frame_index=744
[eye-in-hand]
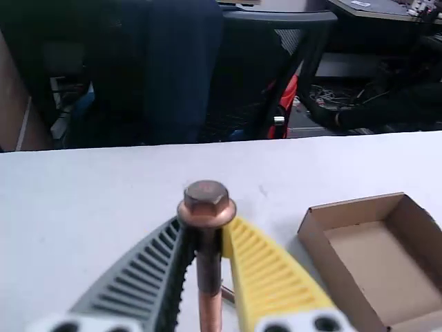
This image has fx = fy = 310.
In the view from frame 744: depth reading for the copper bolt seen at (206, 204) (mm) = 107
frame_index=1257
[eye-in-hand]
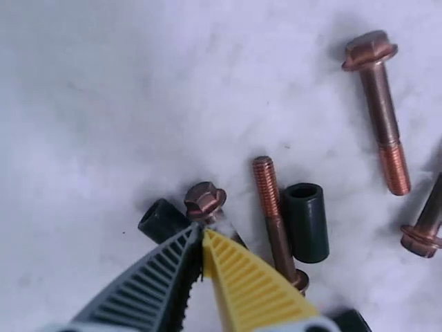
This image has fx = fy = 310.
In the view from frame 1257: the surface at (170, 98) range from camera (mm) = 133
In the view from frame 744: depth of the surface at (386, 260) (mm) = 411
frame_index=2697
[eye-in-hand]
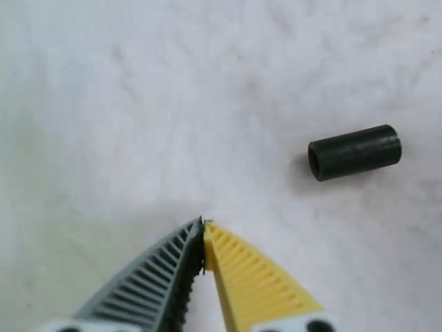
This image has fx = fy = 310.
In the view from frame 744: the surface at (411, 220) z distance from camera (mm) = 417
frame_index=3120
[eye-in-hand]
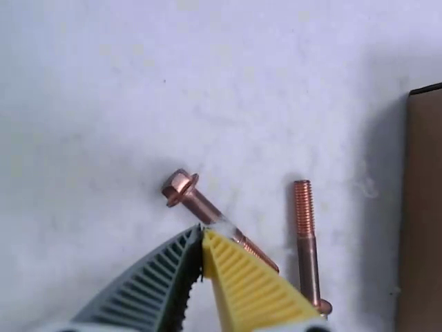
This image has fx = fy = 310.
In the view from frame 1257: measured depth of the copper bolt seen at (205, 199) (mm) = 134
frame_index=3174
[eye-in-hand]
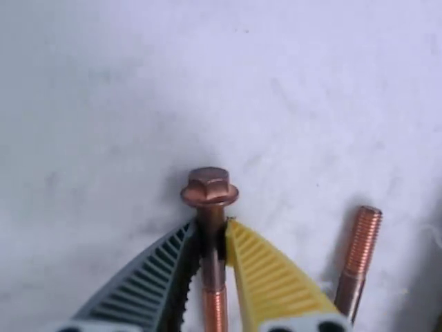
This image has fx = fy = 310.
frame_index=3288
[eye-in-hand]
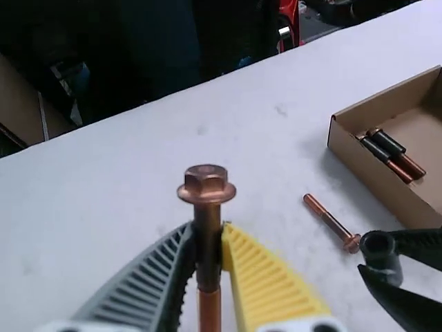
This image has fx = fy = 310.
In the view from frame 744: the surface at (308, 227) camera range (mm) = 393
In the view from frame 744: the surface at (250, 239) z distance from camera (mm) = 104
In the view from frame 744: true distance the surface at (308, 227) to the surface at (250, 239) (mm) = 310
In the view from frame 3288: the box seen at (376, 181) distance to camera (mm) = 309
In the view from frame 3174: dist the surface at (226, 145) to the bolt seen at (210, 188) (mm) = 20
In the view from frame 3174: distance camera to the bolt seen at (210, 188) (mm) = 104
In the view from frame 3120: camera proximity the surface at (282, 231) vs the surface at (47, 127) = surface at (47, 127)
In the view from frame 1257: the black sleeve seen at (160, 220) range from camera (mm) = 135
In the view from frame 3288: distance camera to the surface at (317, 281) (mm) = 278
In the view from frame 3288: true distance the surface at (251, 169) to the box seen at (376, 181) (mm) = 131
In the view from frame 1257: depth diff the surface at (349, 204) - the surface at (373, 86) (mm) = 28
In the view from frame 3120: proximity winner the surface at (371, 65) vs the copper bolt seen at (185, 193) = copper bolt seen at (185, 193)
